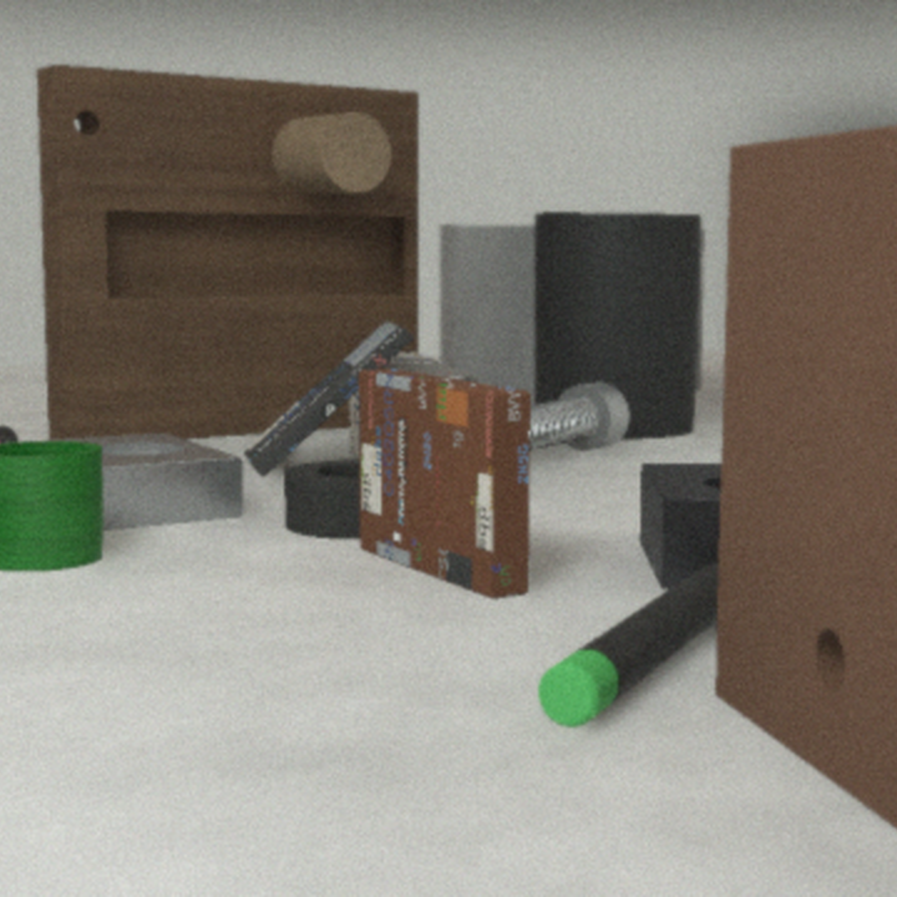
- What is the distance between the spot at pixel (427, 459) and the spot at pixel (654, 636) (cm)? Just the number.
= 12.6
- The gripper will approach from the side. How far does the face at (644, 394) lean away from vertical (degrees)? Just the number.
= 1
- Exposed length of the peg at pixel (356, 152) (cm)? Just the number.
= 5.2
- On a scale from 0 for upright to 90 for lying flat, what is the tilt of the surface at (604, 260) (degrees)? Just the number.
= 0
